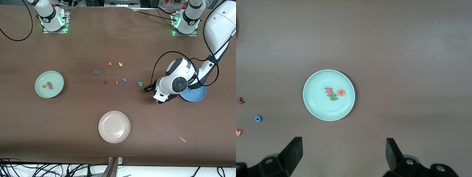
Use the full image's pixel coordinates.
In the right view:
### Suppose you drive the end effector forward by 30 inches. Would you still come up short of the green plate at pixel (311, 109)? Answer in JSON.
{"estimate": false}

### Left or right of the gripper: the green plate at pixel (311, 109)? Answer in JSON.
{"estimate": "left"}

